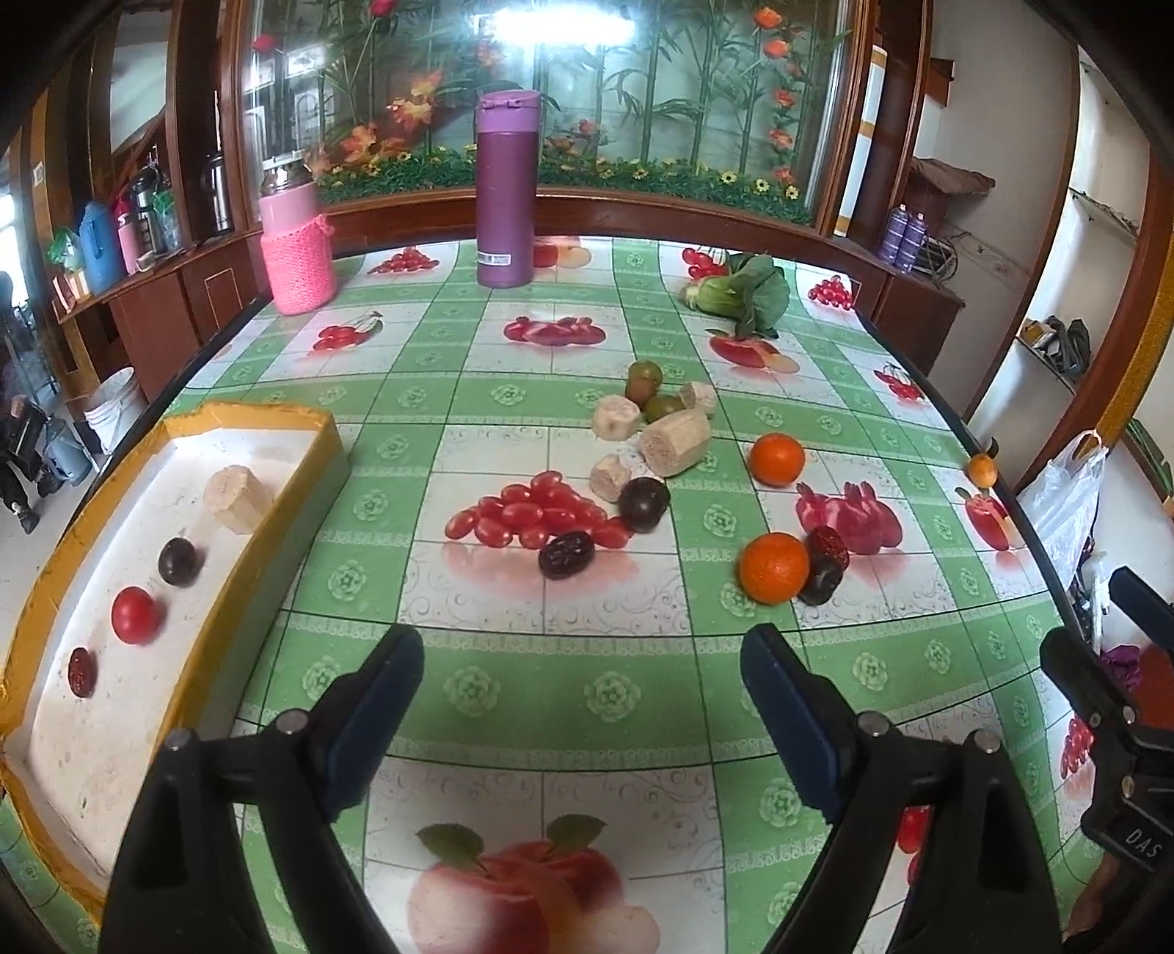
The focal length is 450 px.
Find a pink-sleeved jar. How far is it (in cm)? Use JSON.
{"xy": [297, 246], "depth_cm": 33.7}
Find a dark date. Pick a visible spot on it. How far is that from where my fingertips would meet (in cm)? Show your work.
Where the fingertips would meet: at (579, 622), depth ≈ 13.1 cm
Dark date: at (564, 555), depth ≈ 20.4 cm
Ahead = object depth - fingertip depth = 20.4 - 13.1 = 7.3 cm
Right of the fingertips ≈ -0.7 cm
Down from the fingertips ≈ -1.2 cm
Straight-line distance = √(ahead² + right² + down²) = √(7.3² + (-0.7)² + (-1.2)²) = 7.4 cm
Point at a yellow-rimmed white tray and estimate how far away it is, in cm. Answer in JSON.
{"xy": [243, 419], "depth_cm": 22.2}
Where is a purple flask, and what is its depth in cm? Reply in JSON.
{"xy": [505, 191], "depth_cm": 36.1}
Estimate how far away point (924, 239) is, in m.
0.917
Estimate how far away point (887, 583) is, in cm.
22.1
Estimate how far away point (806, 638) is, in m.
0.197
